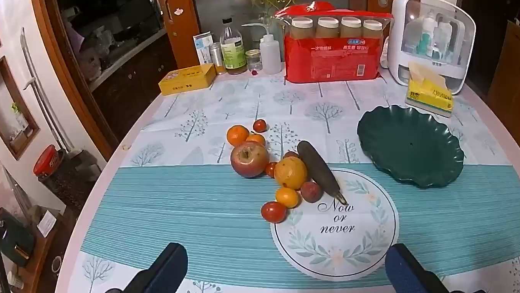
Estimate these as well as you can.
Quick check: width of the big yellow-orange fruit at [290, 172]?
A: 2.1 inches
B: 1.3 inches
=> A
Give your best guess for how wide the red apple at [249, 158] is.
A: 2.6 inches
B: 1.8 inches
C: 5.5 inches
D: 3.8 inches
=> A
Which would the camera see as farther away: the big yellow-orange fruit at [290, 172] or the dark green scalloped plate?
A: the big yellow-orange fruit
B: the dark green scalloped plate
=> B
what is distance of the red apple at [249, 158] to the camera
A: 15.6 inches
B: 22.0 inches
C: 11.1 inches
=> A
